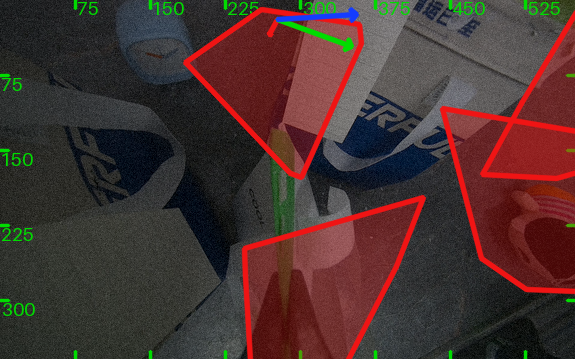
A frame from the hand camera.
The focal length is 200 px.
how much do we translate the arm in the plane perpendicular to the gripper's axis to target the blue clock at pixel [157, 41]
Left 18.1cm and up 11.4cm.

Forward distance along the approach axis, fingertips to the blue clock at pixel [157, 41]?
26.6cm.

